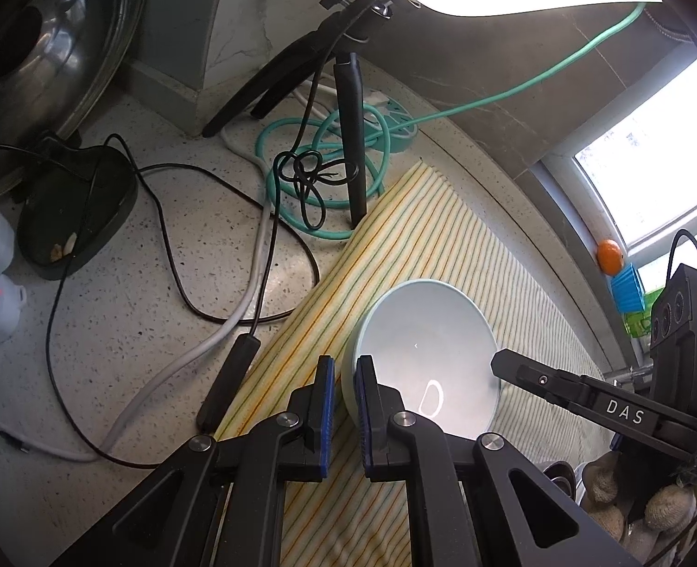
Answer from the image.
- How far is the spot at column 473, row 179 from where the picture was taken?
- I'd say 42.4 centimetres.
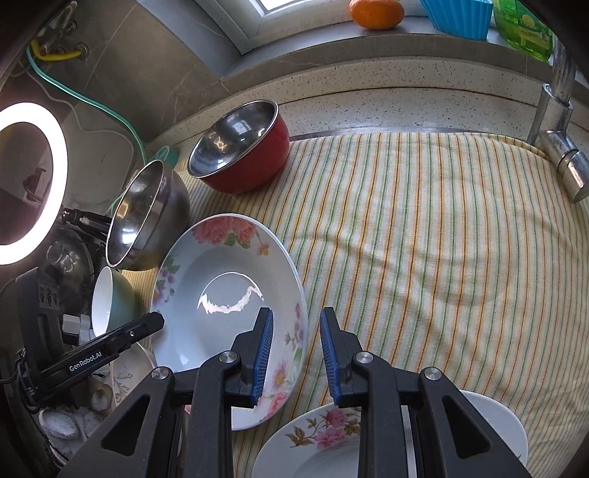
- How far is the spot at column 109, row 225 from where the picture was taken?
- I'd say 32.7 centimetres.
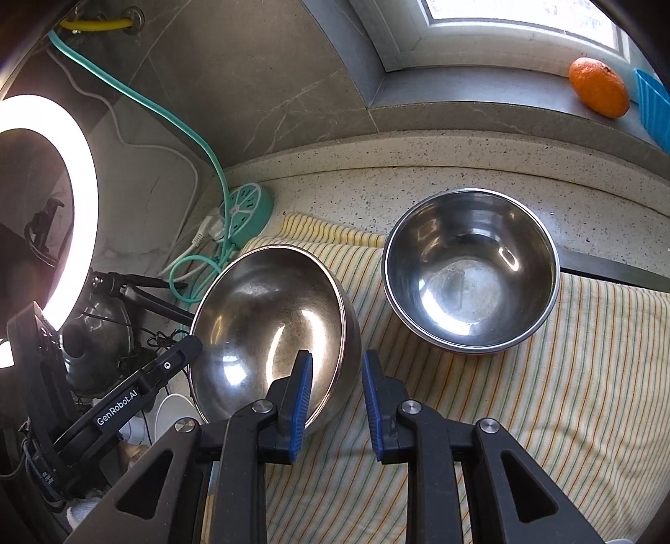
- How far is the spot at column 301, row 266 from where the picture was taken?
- I'd say 17.7 centimetres.
